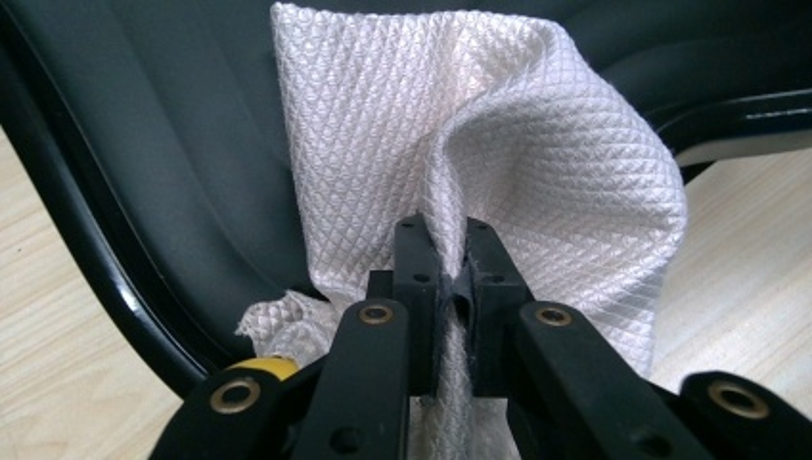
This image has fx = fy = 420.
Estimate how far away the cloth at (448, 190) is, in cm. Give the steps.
Real span ~ 11.1 cm
Opposite edges: (295, 184), (684, 200)
Span in pixels = sqrt((684 - 295)**2 + (200 - 184)**2) = 389 px
Depth = focal length * real span / span in pixels = 420 * 11.1 / 389 = 12.0 cm
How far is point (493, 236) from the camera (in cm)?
9.9
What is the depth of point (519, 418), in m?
0.07
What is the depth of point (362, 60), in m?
0.12
